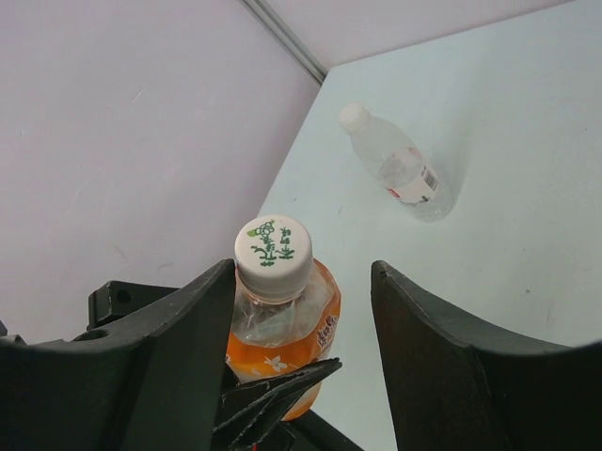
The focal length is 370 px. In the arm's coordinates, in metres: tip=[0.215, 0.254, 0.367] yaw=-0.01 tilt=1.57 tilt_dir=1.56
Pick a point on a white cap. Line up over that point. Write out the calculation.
White cap: pixel (273, 246)
Spot straight below the gripper: (302, 269)
Gap right in the image ≈ -0.002 m
Gap up in the image ≈ 0.005 m
Image right, in the arm's axes = (cos(yaw), sin(yaw)) = (cos(-0.01), sin(-0.01)) = (1.000, -0.010)
Image up, in the arm's axes = (-sin(yaw), cos(yaw)) = (0.010, 1.000)
Move = gap right * image right + gap up * image up = -0.002 * (1.000, -0.010) + 0.005 * (0.010, 1.000) = (-0.002, 0.005) m
Target = tip + move = (0.215, 0.254) + (-0.002, 0.005) = (0.213, 0.259) m
Distance to move = sqrt((-0.002)^2 + 0.005^2) = 0.005 m
Lined up before the move (within 0.02 m)? 0.005 < 0.02, so yes
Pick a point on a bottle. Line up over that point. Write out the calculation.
Bottle: pixel (389, 155)
Spot straight below the gripper: (302, 269)
Gap right in the image ≈ -0.028 m (as if seen from straight overhead; perspective puts the point's pixel right of the landing spot)
Gap up in the image ≈ 0.258 m
Image right, in the arm's axes = (cos(yaw), sin(yaw)) = (cos(-0.01), sin(-0.01)) = (1.000, -0.010)
Image up, in the arm's axes = (-sin(yaw), cos(yaw)) = (0.010, 1.000)
Move = gap right * image right + gap up * image up = -0.028 * (1.000, -0.010) + 0.258 * (0.010, 1.000) = (-0.025, 0.258) m
Target = tip + move = (0.215, 0.254) + (-0.025, 0.258) = (0.190, 0.512) m
Distance to move = sqrt((-0.025)^2 + 0.258^2) = 0.259 m
Lined up before the move (within 0.02 m)? 0.259 >= 0.02, so no
